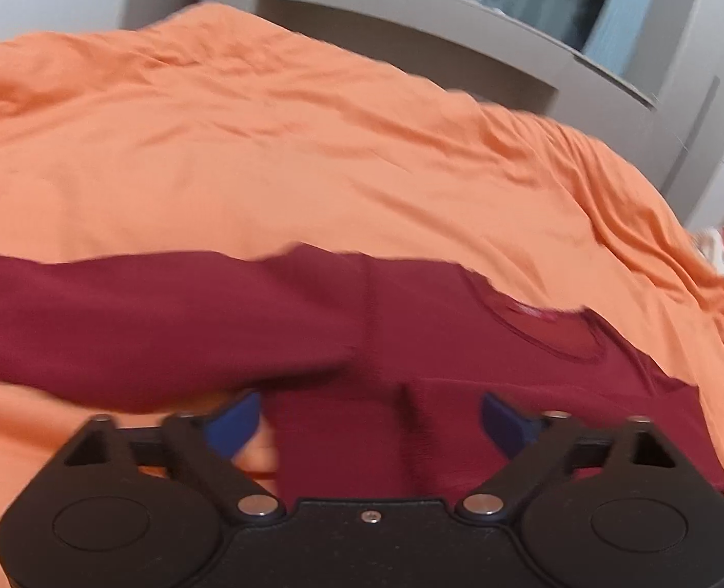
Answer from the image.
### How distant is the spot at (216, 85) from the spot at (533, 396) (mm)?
738 mm or so.

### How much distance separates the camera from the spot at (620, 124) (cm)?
131.1 cm from the camera.

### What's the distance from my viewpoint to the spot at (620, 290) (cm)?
Close to 47.9 cm.

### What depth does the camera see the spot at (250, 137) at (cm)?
It's roughly 50.1 cm from the lens.

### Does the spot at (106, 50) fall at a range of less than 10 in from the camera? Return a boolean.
false

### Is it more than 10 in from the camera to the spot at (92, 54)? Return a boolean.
true

